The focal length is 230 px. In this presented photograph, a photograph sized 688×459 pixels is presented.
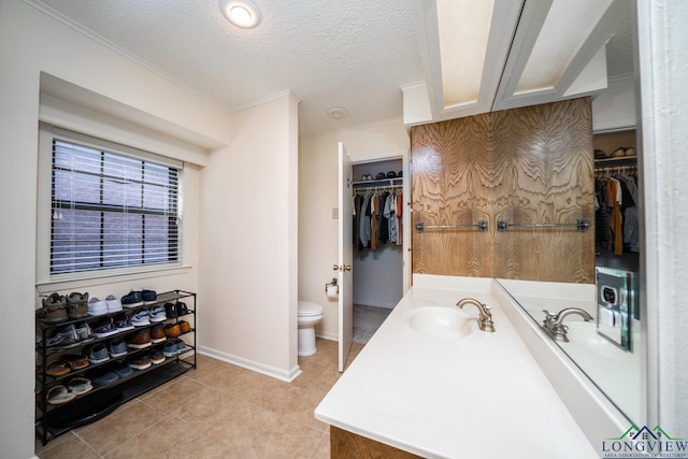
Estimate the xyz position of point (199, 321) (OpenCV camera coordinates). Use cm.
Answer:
(-143, 91, 227)

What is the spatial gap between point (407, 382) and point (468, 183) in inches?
56.5

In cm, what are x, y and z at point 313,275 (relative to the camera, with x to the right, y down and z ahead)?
(-35, 53, 262)

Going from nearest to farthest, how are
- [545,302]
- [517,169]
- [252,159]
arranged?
[545,302] → [517,169] → [252,159]

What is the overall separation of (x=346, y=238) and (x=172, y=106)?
1.70 m

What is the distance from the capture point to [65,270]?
1.55m

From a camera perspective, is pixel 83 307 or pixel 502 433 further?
pixel 83 307

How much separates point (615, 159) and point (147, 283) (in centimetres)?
274

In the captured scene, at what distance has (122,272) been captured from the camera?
1.79 metres

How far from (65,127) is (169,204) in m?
0.82

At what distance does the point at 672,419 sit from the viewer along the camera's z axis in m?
0.30

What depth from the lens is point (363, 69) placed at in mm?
1615

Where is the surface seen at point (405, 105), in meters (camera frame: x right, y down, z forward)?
(0.48, -0.96, 1.78)

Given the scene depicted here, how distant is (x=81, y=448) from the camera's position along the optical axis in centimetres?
121

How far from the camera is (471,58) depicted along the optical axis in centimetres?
107

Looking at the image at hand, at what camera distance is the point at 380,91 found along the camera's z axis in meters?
1.86

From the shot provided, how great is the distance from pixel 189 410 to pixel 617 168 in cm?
227

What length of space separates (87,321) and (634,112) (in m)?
2.57

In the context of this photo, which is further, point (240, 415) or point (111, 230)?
point (111, 230)

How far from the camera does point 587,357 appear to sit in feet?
1.81

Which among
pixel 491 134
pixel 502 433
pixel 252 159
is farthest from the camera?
pixel 252 159

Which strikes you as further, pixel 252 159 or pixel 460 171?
pixel 252 159

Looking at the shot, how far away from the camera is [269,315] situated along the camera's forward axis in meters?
1.88
